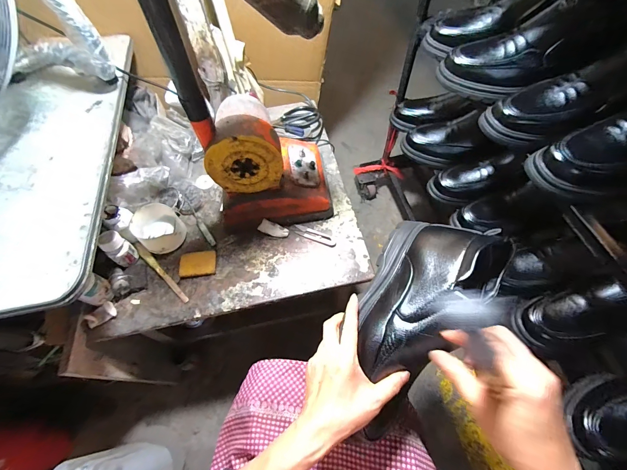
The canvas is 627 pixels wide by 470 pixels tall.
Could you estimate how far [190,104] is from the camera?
1.362 ft

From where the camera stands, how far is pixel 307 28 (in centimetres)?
36.9

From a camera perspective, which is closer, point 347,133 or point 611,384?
point 611,384

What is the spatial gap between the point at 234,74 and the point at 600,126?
730 mm

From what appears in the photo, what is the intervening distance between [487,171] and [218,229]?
60.5 centimetres

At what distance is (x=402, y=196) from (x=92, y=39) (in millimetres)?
887

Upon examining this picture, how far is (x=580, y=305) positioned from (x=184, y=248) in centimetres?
74.8

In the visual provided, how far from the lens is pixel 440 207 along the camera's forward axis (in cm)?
98.8

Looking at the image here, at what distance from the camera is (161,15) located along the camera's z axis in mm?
328

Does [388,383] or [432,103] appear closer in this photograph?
[388,383]

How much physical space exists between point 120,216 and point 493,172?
2.547 feet

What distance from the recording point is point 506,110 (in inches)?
17.28

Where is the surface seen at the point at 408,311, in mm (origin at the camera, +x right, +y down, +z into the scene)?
(107, 87, 324)

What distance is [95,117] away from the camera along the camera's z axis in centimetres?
53.8

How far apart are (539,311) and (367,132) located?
103.3 centimetres

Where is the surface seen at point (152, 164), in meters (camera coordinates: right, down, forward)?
(-0.349, -0.154, 0.624)

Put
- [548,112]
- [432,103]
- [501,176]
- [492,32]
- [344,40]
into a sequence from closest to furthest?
[548,112] < [492,32] < [501,176] < [432,103] < [344,40]

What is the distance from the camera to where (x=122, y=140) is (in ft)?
1.909

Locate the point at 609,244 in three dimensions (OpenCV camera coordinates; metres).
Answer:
(0.393, 0.012, 0.383)

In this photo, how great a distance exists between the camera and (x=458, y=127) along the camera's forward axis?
0.690 meters

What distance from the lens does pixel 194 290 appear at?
56.5 cm

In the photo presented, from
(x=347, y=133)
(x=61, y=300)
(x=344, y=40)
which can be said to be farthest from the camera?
(x=344, y=40)

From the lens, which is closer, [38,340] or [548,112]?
[548,112]
